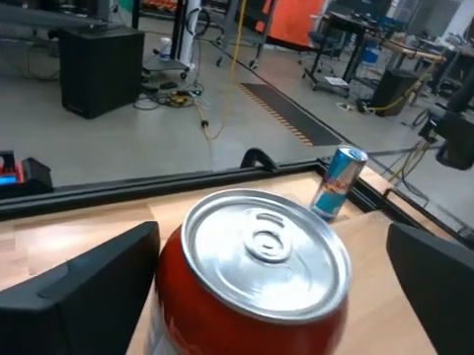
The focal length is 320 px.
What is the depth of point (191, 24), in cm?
344.2
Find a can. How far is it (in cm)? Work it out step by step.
Position in the image: (255, 272)
Edge pixels: (156, 272), (351, 272)
Size in pixels = 351 - 156 = 195 px
Actual size: about 5.9 cm
Distance = focal length * actual size / size in pixels = 320 * 5.9 / 195 = 9.7 cm
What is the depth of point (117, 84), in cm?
252.0
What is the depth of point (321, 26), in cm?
516.2
